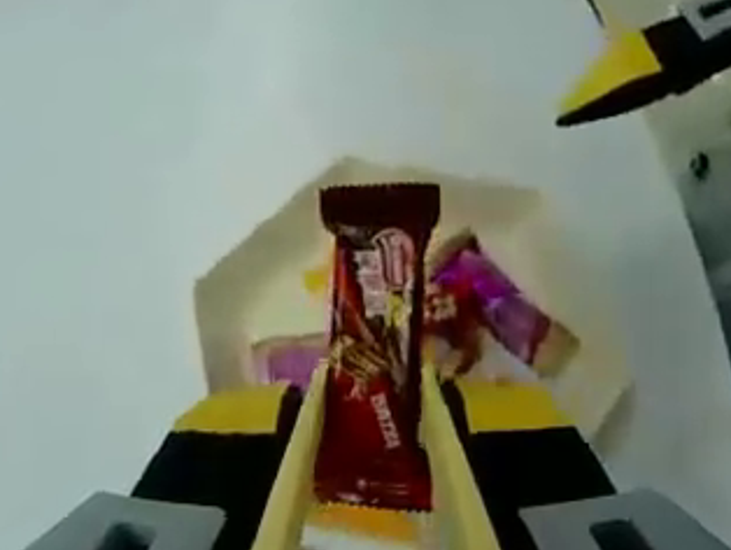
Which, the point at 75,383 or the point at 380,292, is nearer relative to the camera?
the point at 380,292

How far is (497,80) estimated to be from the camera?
33.9 centimetres

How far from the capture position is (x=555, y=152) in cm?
30.9

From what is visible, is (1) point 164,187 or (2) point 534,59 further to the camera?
(2) point 534,59

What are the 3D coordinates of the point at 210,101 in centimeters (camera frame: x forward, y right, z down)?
(34.8, -12.0, -13.0)

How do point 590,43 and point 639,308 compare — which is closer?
point 639,308

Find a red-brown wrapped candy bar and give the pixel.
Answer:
(375,346)

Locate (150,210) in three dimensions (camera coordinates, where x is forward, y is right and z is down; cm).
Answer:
(30.9, -14.5, -3.9)

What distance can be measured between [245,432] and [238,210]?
0.233 m

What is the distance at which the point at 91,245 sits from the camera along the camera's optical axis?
0.982ft

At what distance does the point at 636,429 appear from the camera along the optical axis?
0.754ft

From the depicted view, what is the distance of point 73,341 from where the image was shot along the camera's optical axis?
271 mm

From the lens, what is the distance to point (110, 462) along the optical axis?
0.787 feet

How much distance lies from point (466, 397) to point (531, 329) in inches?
5.89

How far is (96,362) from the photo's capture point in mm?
266

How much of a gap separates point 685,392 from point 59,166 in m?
0.461

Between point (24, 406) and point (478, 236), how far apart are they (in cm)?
30.4

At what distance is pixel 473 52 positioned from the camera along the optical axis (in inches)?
13.93
